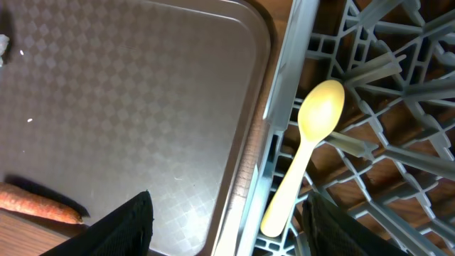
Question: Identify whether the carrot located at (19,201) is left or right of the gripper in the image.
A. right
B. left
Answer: B

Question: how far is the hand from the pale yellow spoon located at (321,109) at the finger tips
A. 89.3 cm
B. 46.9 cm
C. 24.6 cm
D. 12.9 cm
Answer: D

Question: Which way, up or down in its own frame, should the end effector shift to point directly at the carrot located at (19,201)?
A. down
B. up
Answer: A

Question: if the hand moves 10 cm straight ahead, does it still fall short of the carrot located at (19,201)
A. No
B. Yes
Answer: B

